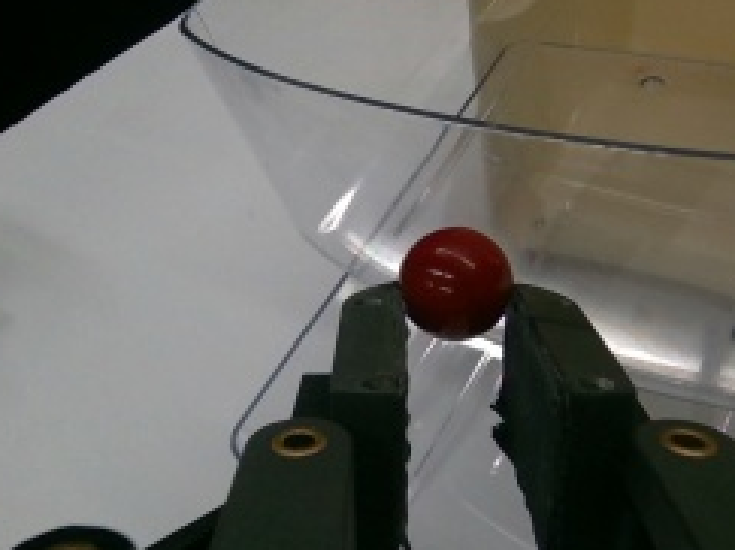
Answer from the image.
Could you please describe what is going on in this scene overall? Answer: A dark gripper is holding a small, shiny red ball between the tips of its two jaws. Behind it is a clear plastic container on a white surface, with a tan area visible through it on the right and a black area in the upper left corner.
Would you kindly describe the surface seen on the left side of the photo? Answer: It is a plain, smooth white surface, like a tabletop.
i need the depth for the small red ball at pixel (455, 282)
Answer in a sentence. Answer: The small red ball at pixel (455, 282) lies at roughly 101 mm from the camera.
From where this photo was taken, how far away is the surface at (210, 191)? Answer in a sentence. Answer: From the viewpoint of this photo, the surface at (210, 191) is 362 mm away.
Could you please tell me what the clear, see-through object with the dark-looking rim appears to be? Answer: It appears to be a transparent plastic container or bin.
